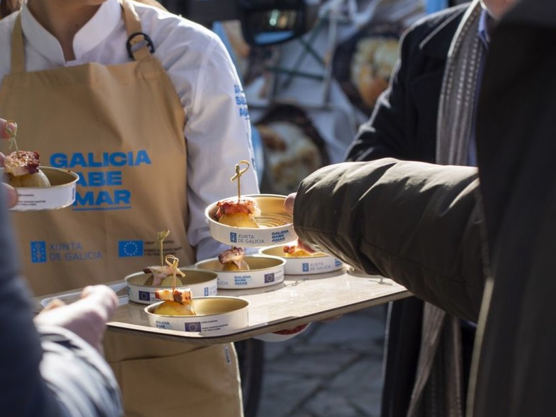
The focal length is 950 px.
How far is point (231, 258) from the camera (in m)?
2.43
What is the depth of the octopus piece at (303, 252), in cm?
258.8
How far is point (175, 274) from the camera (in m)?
2.31
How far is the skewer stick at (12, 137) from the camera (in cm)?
219.7
